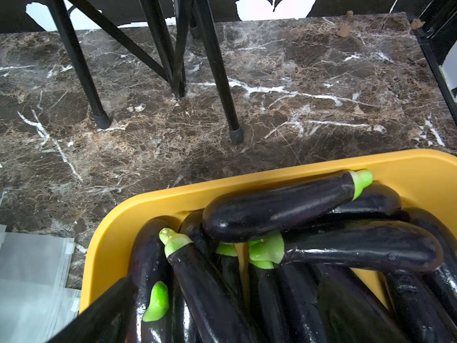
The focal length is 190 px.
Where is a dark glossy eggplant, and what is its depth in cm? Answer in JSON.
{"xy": [427, 324], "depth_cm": 16.0}
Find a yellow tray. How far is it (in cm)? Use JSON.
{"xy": [437, 182], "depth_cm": 19.0}
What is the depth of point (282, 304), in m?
0.177
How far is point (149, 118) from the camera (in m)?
0.288
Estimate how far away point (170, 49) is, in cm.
22.8
